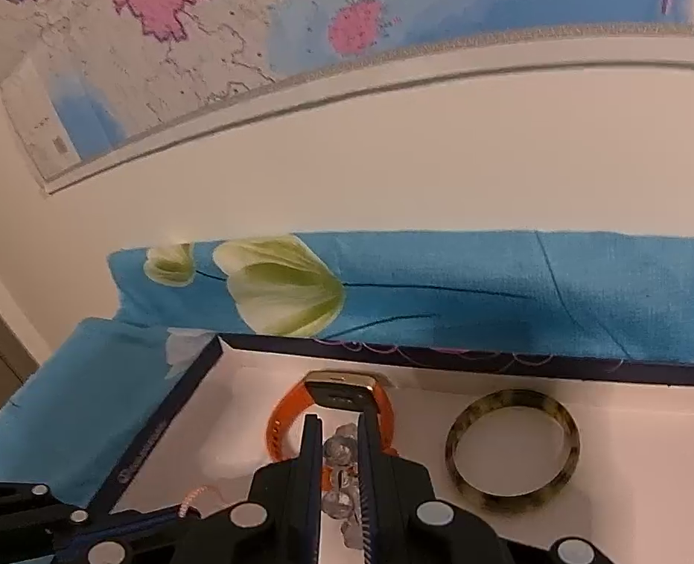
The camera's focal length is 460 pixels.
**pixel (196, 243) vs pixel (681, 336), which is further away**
pixel (196, 243)

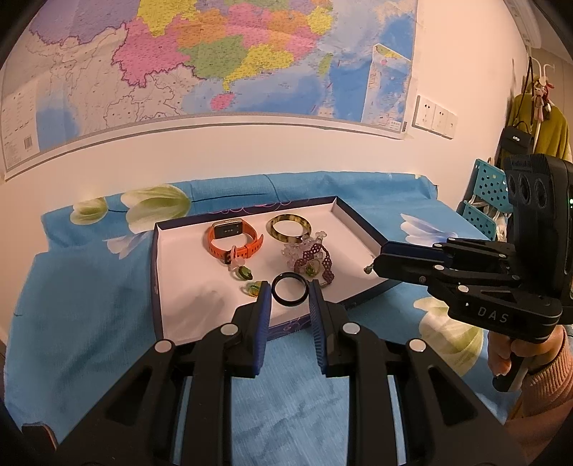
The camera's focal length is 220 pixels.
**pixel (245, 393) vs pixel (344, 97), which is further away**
pixel (344, 97)

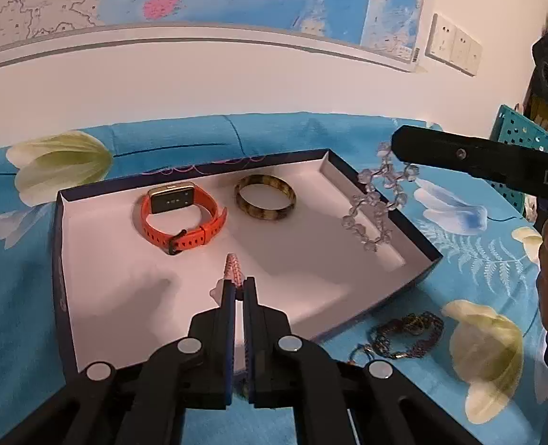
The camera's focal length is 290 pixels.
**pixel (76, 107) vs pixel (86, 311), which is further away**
pixel (76, 107)

